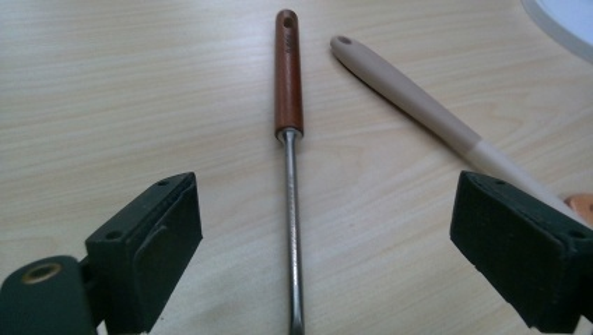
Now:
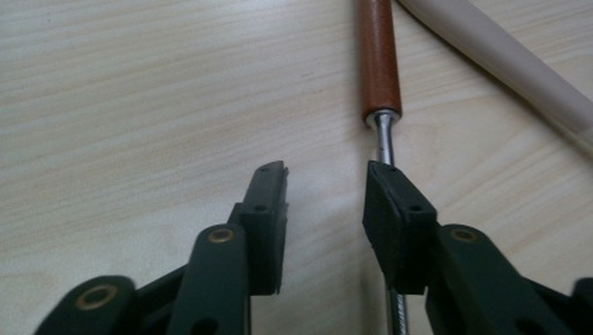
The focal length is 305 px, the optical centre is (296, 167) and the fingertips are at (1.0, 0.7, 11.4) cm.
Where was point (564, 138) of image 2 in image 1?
[463, 160]
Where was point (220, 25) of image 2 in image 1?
[205, 75]
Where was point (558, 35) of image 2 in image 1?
[461, 88]
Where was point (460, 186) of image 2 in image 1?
[379, 189]
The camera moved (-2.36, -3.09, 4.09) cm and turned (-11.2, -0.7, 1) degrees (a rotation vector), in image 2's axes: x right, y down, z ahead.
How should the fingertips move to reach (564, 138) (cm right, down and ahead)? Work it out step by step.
In image 1: (463, 160)
Lens distortion: small
Corrected for the turn = (463, 160) rotated by (11.2, 0.7, -1) degrees = (471, 96)
Shift in x = 471 − 564 = -93 px
Pixels from centre = 471 − 296 = 175 px
Depth = (focal length × move right − pixels from centre × move ahead) ÷ shift = (305 × (-2.36) − 175 × 4.09) ÷ (-93) = (-719.8 − 715.75) ÷ (-93) = -1435.55 ÷ (-93) = 15.4 cm
Right of the camera ≈ 13.7 cm
Down from the camera ≈ -1.5 cm
From the fingertips = (right, down, depth) − fingertips = (13.7, -1.5, 15.4) − (1.0, 0.7, 11.4) = (12.7, -2.2, 4.0) cm
Between the fingers? no
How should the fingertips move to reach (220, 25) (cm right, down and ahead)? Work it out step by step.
In image 1: (205, 75)
Lens distortion: small
Corrected for the turn = (205, 75) rotated by (11.2, 0.7, -1) degrees = (199, 7)
Shift in x = 199 − 220 = -21 px
Pixels from centre = 199 − 296 = -97 px
Depth = (focal length × move right − pixels from centre × move ahead) ÷ shift = (305 × (-2.36) − (-97) × 4.09) ÷ (-21) = (-719.8 − (-396.73)) ÷ (-21) = -323.07 ÷ (-21) = 15.4 cm
Right of the camera = (x − centre x) × depth ÷ focal length = (220 − 296) × 15.4 ÷ 305 = -3.8 cm
Down from the camera = (y − centre y) × depth ÷ focal length = (25 − 167) × 15.4 ÷ 305 = -7.2 cm
From the fingertips = (right, down, depth) − fingertips = (-3.8, -7.2, 15.4) − (1.0, 0.7, 11.4) = (-4.8, -7.9, 4.0) cm
Between the fingers? no
